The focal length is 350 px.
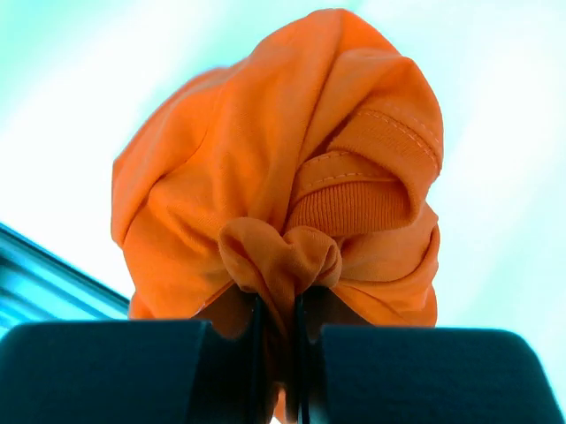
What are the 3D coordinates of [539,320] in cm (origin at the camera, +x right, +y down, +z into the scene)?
(26.0, 10.9, 35.3)

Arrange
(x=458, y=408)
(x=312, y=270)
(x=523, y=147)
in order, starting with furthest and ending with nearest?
(x=523, y=147) > (x=312, y=270) > (x=458, y=408)

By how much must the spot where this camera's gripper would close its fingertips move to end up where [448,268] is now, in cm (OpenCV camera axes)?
(17.0, 4.0, 20.9)

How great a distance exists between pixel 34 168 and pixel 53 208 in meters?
0.05

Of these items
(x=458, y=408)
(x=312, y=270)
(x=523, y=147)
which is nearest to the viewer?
(x=458, y=408)

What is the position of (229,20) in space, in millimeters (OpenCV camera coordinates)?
(-62, -210, 371)

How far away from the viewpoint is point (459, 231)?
35.9cm

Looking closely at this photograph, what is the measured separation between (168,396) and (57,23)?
1.612ft

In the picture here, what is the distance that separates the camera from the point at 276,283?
0.333 ft

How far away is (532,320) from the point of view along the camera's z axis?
353 millimetres

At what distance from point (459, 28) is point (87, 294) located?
494 millimetres

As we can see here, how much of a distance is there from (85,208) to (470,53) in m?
0.45

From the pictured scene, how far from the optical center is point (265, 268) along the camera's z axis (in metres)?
0.10

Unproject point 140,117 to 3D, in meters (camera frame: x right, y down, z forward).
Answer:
(-0.162, -0.107, 0.379)

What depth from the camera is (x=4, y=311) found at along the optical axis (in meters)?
0.38

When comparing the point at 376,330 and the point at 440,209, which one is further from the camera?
the point at 440,209

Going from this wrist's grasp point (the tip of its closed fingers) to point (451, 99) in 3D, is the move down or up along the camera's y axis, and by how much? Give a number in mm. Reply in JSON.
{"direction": "up", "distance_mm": 138}

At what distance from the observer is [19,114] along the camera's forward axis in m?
0.39

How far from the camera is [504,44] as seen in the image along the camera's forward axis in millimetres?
358

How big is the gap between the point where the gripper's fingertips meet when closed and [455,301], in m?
0.28

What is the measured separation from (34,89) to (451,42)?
462 mm

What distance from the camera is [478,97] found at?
359 millimetres

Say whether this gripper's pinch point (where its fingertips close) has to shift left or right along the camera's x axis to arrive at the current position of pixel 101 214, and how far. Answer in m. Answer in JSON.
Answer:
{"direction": "left", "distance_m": 0.205}

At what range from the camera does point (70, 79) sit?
1.261 ft

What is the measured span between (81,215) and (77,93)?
0.450 ft

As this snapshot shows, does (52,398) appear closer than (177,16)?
Yes
